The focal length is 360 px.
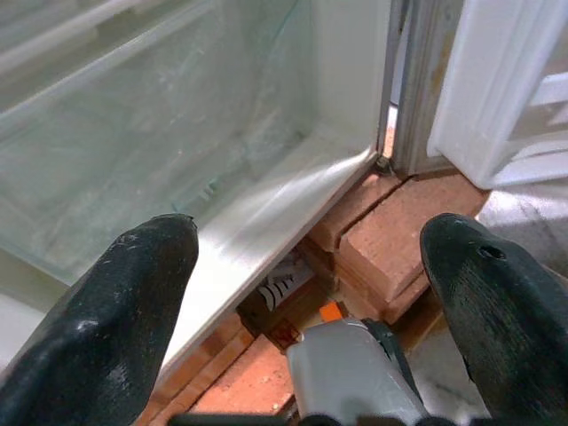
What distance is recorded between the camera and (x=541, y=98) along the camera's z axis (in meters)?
0.301

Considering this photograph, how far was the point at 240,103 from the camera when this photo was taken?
1.264 ft

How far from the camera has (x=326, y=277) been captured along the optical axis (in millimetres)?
615

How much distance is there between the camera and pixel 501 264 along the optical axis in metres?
0.071

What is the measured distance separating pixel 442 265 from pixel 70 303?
0.083 metres

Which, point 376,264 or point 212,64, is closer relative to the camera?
point 212,64

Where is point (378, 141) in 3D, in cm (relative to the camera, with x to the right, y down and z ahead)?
(11.5, -9.0, 47.2)

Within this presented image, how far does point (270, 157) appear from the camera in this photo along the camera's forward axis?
475mm

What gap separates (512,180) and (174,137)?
0.348m

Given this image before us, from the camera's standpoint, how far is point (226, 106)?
0.373 meters

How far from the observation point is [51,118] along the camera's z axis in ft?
0.798

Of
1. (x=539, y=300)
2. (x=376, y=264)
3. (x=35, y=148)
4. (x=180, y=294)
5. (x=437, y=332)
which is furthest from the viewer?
(x=437, y=332)

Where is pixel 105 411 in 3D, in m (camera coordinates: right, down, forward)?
(-0.032, 0.034, 0.061)

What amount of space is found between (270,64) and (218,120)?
84 mm

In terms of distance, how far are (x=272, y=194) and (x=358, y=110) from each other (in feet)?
0.489

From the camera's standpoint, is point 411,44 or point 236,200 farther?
point 236,200

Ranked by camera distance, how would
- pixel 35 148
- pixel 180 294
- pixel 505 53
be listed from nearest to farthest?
pixel 180 294, pixel 35 148, pixel 505 53

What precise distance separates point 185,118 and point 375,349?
258mm

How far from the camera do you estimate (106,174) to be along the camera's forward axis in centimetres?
30.4

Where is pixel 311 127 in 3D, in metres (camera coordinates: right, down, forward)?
(0.030, -0.116, 0.504)

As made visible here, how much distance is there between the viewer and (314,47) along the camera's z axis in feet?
1.367

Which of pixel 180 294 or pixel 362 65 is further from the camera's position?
pixel 362 65
